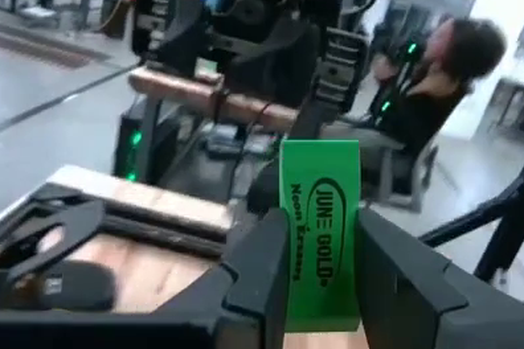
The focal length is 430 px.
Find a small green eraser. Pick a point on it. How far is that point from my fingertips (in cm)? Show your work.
Where the fingertips would meet: pixel (326, 230), depth ≈ 11.0 cm
Small green eraser: pixel (320, 232), depth ≈ 10.1 cm
Forward = object depth - fingertip depth = 10.1 - 11.0 = -0.9 cm
Right of the fingertips ≈ -0.2 cm
Down from the fingertips ≈ -0.1 cm
Total distance = sqrt(forward^2 + right^2 + down^2) = sqrt((-0.9)^2 + (-0.2)^2 + (-0.1)^2) = 0.9 cm
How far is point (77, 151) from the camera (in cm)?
279.2
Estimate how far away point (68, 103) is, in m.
3.482
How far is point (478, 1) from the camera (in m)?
5.059
